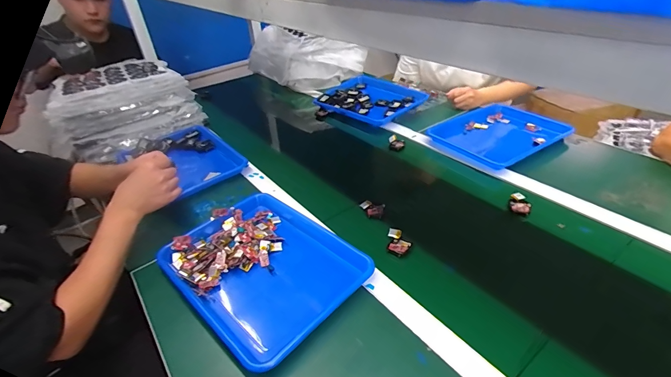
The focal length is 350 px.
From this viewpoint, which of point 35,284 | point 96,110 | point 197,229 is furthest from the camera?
point 96,110

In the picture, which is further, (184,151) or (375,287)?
(184,151)

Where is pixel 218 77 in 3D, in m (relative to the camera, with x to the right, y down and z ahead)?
(-0.669, -0.637, 1.985)

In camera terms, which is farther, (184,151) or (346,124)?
(346,124)

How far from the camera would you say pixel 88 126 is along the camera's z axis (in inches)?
36.48

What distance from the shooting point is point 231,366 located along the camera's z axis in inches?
27.55

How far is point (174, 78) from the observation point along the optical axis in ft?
3.32

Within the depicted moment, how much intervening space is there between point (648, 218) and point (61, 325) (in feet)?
3.41

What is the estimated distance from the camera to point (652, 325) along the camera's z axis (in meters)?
0.93

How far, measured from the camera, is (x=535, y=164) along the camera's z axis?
90.8 cm

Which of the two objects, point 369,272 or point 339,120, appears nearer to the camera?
point 369,272

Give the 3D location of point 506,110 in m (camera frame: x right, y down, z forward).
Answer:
(0.496, -0.227, 1.009)

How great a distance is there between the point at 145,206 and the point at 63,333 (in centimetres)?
21.9

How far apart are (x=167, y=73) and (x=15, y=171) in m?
0.45

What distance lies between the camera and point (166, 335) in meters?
0.69

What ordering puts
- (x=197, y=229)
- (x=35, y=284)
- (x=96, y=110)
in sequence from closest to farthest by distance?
(x=35, y=284) < (x=197, y=229) < (x=96, y=110)

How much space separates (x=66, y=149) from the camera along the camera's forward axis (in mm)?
971

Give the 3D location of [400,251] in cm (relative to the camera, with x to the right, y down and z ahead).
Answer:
(11.5, 11.1, 61.2)

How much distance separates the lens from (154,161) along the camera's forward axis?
0.67 meters

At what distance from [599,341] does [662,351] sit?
13.1cm

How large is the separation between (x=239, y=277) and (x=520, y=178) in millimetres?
631

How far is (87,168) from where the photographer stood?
775mm

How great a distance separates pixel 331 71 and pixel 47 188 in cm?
91.1
